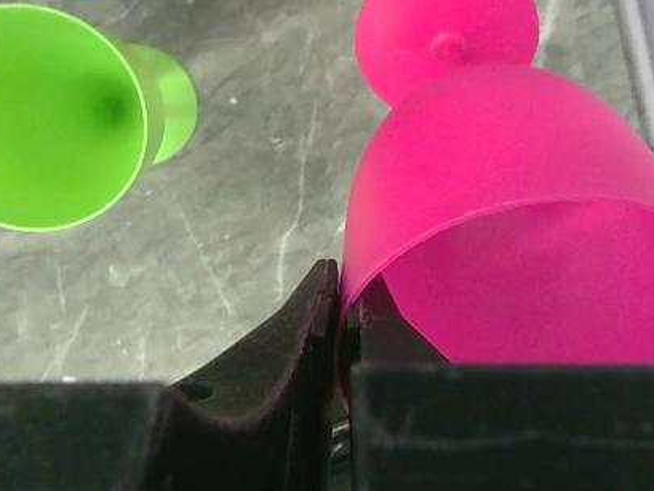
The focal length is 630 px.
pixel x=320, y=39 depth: 38.9 cm
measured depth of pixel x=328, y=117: 40.2 cm
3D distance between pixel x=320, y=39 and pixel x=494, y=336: 27.3 cm
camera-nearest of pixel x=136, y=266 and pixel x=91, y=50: Pixel x=91, y=50
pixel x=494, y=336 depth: 16.9 cm
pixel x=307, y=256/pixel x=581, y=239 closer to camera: Pixel x=581, y=239
